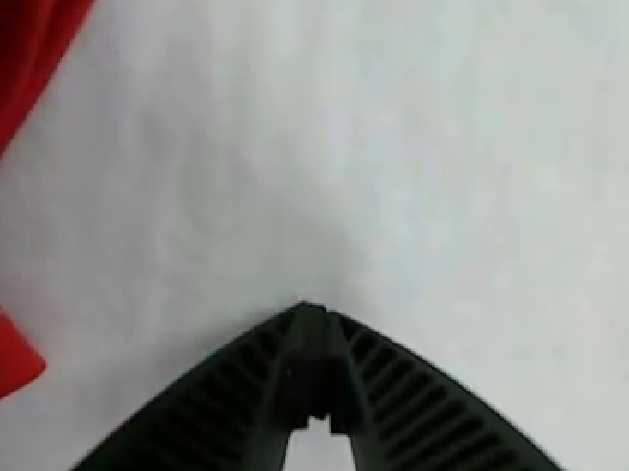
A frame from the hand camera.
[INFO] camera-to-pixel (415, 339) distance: 12 centimeters
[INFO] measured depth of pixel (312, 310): 12 centimeters
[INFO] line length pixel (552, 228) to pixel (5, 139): 8 centimeters
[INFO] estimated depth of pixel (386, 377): 11 centimeters
